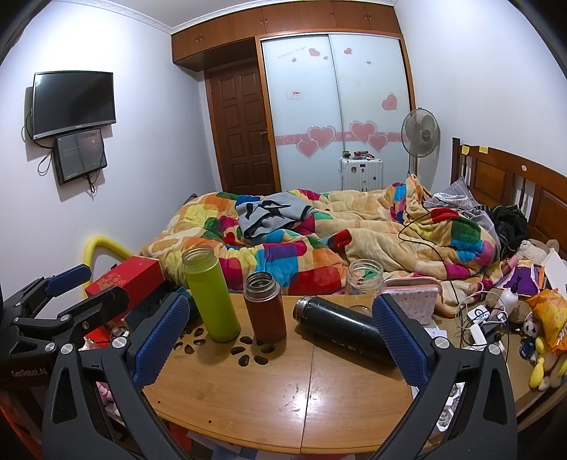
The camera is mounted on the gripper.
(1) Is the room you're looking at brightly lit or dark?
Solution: Brightly lit.
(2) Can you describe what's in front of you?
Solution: I'm facing a wooden table with a tall green container, a reddish-brown one, a black one lying on its side and a clear jar, with assorted clutter off to the right. Behind it is a bed covered in a colourful patterned blanket. Further back are a dark wooden door, pale sliding doors decorated with pink hearts, a fan and a screen mounted on the left wall.
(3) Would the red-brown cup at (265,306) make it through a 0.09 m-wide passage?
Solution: Yes.
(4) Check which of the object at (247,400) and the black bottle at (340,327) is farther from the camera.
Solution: The black bottle.
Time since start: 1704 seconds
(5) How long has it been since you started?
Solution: It has been 1704 seconds since I started.
